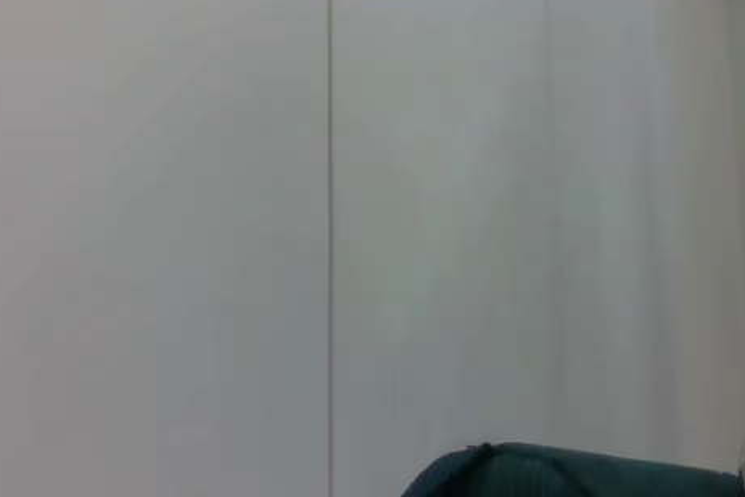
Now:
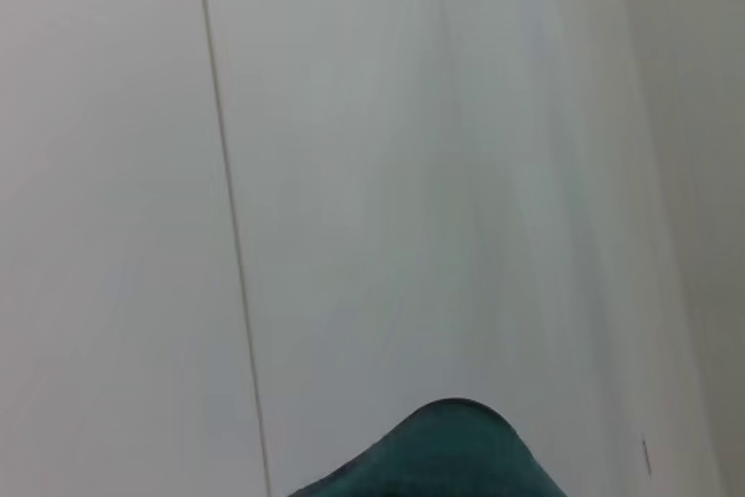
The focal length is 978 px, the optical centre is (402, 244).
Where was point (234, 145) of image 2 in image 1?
[341, 158]
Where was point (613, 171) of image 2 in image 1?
[699, 229]
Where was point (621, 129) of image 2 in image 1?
[711, 189]
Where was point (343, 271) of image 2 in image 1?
[427, 291]
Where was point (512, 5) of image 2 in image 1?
[618, 55]
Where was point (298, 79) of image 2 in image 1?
[407, 103]
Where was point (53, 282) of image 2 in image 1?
[168, 264]
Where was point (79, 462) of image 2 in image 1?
[169, 434]
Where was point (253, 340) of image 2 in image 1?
[336, 344]
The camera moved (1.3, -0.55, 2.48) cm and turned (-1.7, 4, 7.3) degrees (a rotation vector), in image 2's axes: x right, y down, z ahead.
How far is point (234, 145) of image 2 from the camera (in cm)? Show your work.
Same point in image 1: (341, 158)
Lens distortion: small
Without the rotation = (341, 158) rotated by (1.7, -4, -7.3) degrees = (260, 141)
Shift in x = 260 - 234 = 26 px
Pixels from centre = 260 - 402 = -142 px
Depth = (focal length * move right - pixels from centre * move ahead) / shift = (978 * 1.3 - (-142) * 2.48) / 26 = (1271.4 - (-352.16)) / 26 = 1623.56 / 26 = 62.4 cm
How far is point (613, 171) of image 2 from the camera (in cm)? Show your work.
Same point in image 1: (699, 229)
Lens distortion: small
Without the rotation = (699, 229) rotated by (1.7, -4, -7.3) degrees = (620, 168)
Shift in x = 620 - 613 = 7 px, too small to triangulate
Estimated depth ~ 132.7 cm
